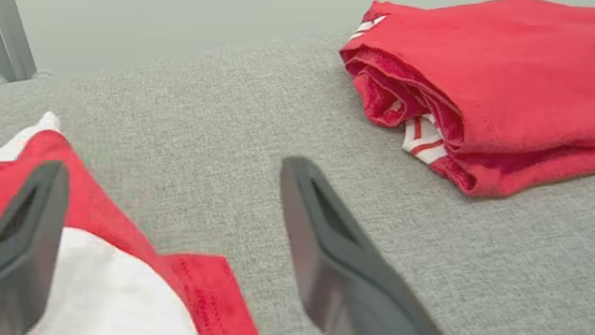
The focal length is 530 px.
camera-to-spot at pixel <567, 190> distance: 28 centimeters.
camera-to-spot at pixel <248, 221> distance: 26 centimeters.
camera-to-spot at pixel <490, 231> distance: 26 centimeters.
camera-to-spot at pixel <289, 124> distance: 33 centimeters.
camera-to-spot at pixel <294, 333> distance: 21 centimeters.
camera-to-spot at pixel <144, 145> distance: 31 centimeters.
